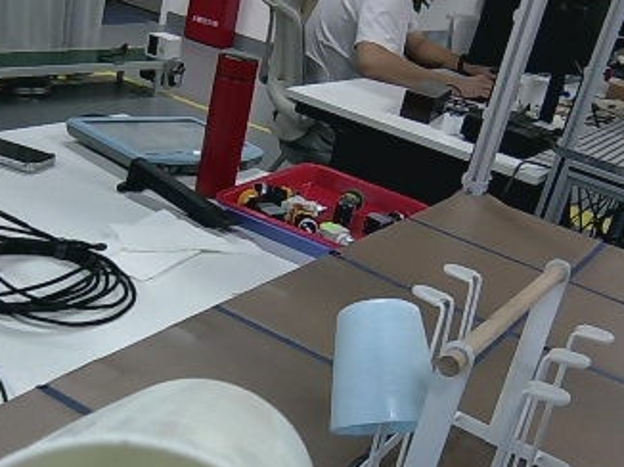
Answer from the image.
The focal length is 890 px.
**How far is the spot at pixel [448, 247] to the spot at pixel [161, 238]?
a: 16 cm
b: 40 cm
c: 25 cm
d: 10 cm**
b: 40 cm

**Between the spot at pixel [35, 293] and the spot at pixel [182, 203], how much farther out is the latter?
a: 73 cm
b: 34 cm
c: 16 cm
d: 8 cm**
b: 34 cm

**What is the depth value of the spot at pixel [154, 265]?
a: 53 cm
b: 116 cm
c: 556 cm
d: 254 cm**
b: 116 cm

**How far away from the viewer does the spot at pixel [16, 144] sit?
a: 147 cm
b: 89 cm
c: 32 cm
d: 54 cm**
a: 147 cm

